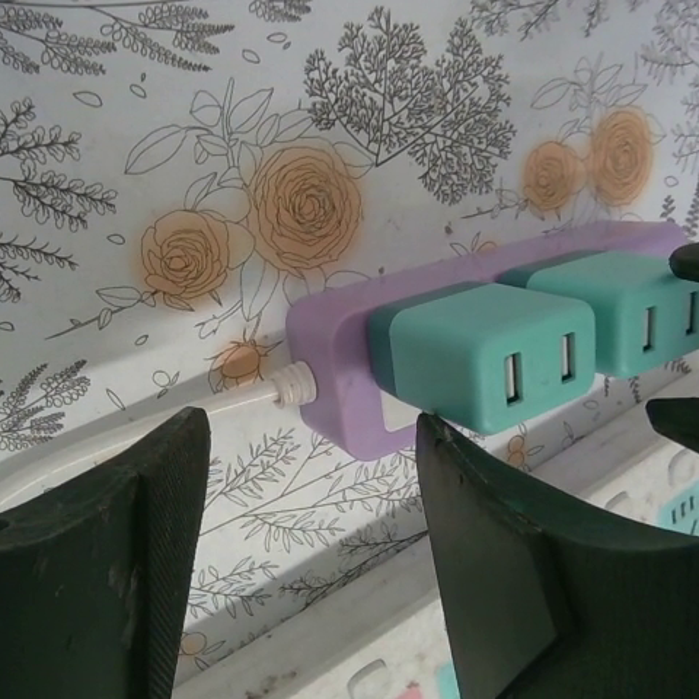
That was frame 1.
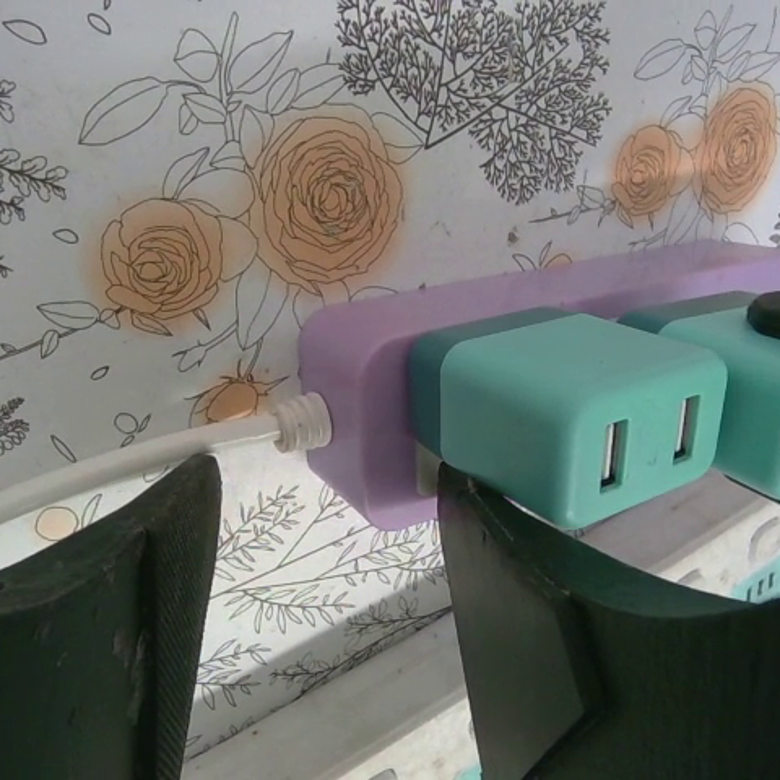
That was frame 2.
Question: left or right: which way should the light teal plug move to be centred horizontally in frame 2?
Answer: left

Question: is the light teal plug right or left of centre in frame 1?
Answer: right

